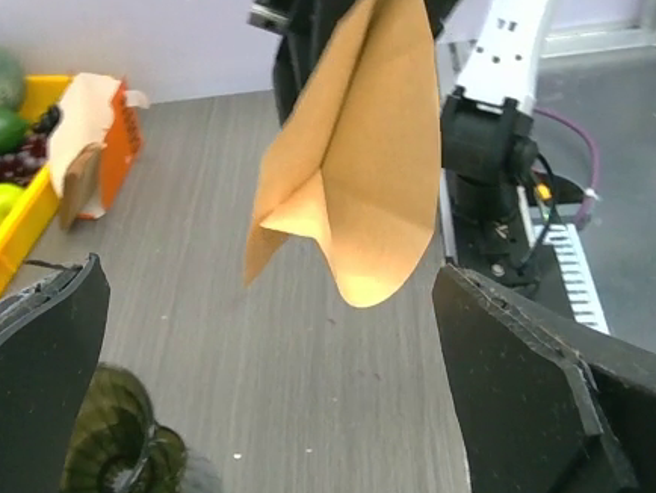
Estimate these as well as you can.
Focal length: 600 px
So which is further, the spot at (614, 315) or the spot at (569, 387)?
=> I'd go with the spot at (614, 315).
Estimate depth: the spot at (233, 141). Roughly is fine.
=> 0.78 m or so.
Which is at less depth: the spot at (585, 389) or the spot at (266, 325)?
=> The closer one is the spot at (585, 389).
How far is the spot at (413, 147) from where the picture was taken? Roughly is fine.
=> About 0.19 m.
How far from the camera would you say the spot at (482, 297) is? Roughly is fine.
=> Roughly 0.12 m.
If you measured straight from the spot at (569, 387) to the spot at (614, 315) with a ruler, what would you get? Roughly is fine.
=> Roughly 0.51 m in a straight line.
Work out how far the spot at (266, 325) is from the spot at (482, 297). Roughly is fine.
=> About 0.48 m, straight-line.
